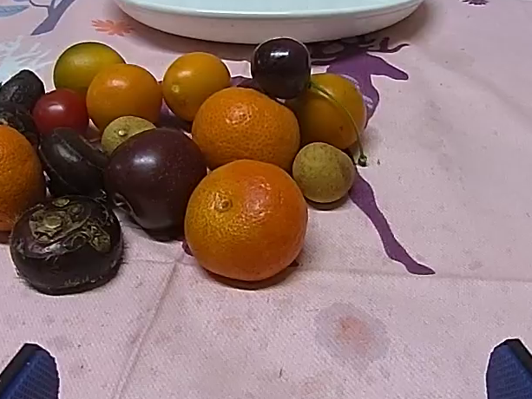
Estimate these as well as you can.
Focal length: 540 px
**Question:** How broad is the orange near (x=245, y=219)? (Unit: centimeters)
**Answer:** 4.2 cm.

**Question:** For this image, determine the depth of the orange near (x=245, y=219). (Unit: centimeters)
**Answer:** 17.6 cm.

